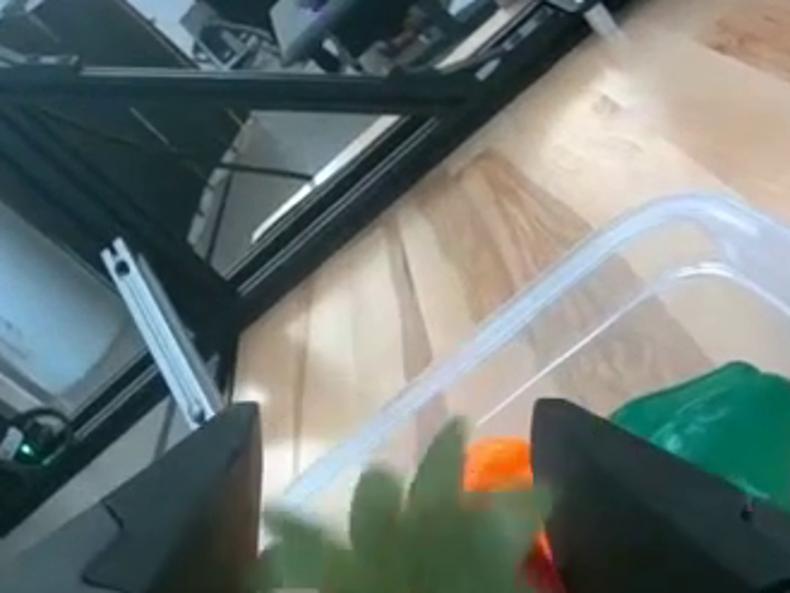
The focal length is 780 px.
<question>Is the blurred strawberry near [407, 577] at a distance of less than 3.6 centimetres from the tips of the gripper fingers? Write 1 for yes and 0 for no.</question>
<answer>1</answer>
